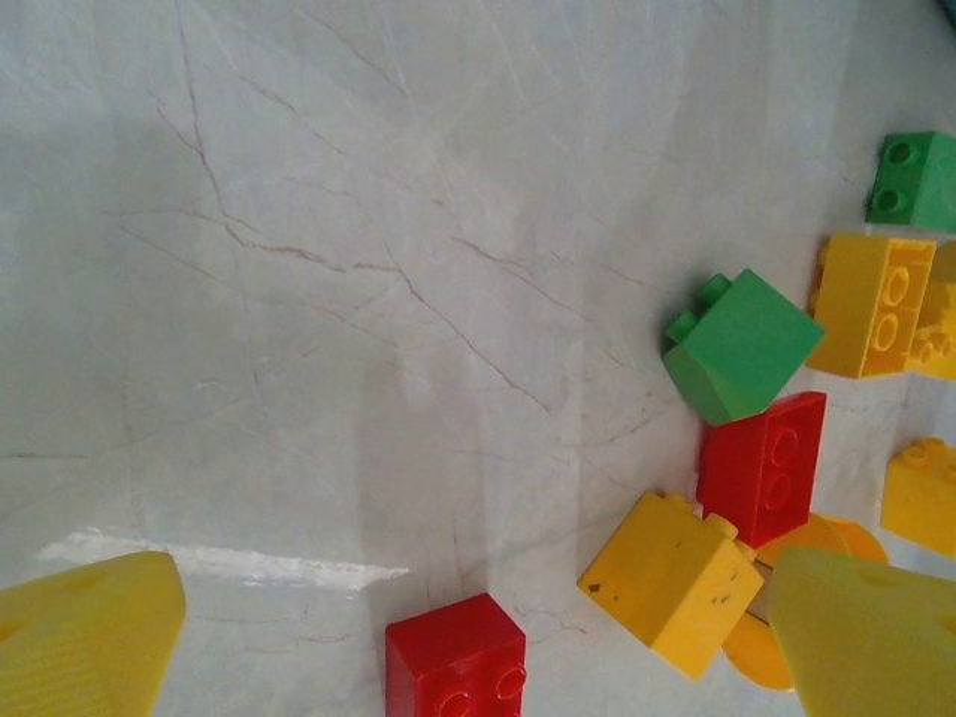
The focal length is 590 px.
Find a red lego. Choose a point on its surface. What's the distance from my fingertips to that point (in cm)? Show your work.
Where the fingertips would meet: at (474, 582), depth ≈ 9.3 cm
Red lego: at (456, 656), depth ≈ 14.3 cm
Ahead = object depth − fingertip depth = 14.3 − 9.3 = 5.0 cm
Right of the fingertips ≈ -0.4 cm
Down from the fingertips ≈ 3.7 cm
Distance = √(ahead² + right² + down²) = √(5.0² + (-0.4)² + 3.7²) = 6.2 cm
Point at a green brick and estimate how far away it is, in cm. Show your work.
Location: (738, 350)
Edges: (690, 402), (777, 292)
Size in pixels = √((777 − 690)² + (402 − 292)²) = 140 px
Physical size ≈ 4.1 cm
Distance from the camera = focal length × physical size / size in pixels = 590 × 4.1 / 140 = 17.3 cm
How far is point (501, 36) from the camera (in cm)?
12.8
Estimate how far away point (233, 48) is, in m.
0.104
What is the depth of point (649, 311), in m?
0.172
